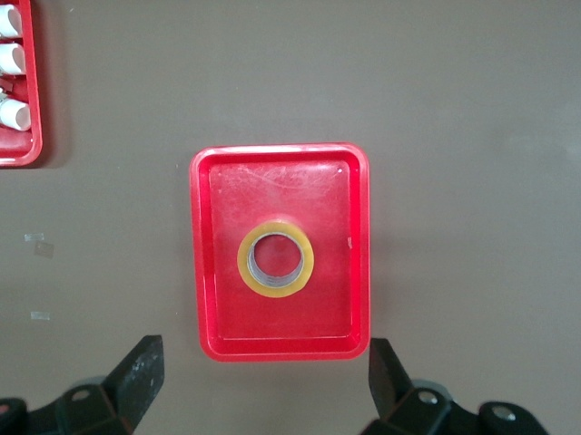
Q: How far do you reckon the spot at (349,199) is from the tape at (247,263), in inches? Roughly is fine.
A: About 7 in apart.
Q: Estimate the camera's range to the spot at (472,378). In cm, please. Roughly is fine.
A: It's 58 cm away.
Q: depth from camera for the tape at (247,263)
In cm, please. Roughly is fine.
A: Maybe 51 cm.
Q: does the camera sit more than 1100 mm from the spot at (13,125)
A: No
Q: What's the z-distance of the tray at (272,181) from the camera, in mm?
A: It's 548 mm away.
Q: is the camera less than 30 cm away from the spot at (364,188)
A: No
